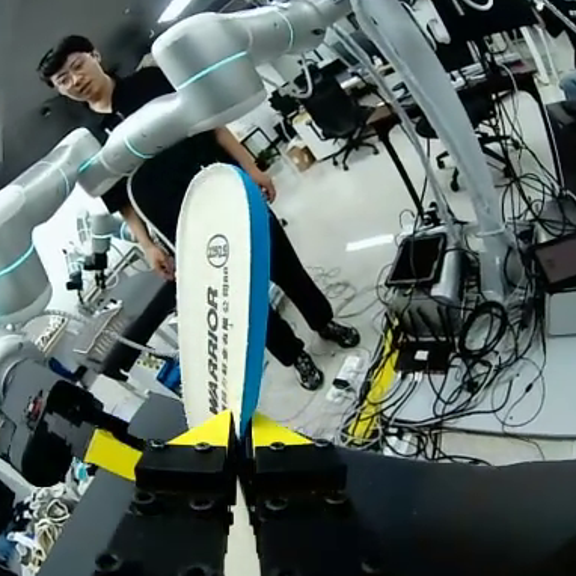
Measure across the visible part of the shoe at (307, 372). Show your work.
Actual size ~ 17.2 cm
Edge pixels: (297, 358), (318, 388)
Size in the image = sqrt((318 - 297)**2 + (388 - 358)**2) = 37 px
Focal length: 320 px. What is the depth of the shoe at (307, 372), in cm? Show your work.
Depth = focal length * actual size / size in the image = 320 * 17.2 / 37 = 148.8 cm
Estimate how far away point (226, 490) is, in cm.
7.4
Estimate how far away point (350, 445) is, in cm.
103.9
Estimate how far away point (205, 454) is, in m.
0.082
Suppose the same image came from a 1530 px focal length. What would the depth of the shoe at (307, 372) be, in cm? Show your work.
Depth = focal length * actual size / size in the image = 1530 * 17.2 / 37 = 711.2 cm
